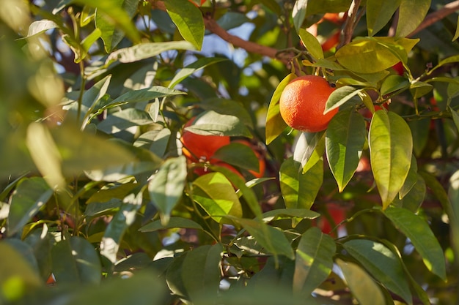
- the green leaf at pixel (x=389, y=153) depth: 101 cm
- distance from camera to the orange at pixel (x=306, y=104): 108 cm
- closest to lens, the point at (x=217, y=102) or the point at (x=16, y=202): The point at (x=16, y=202)
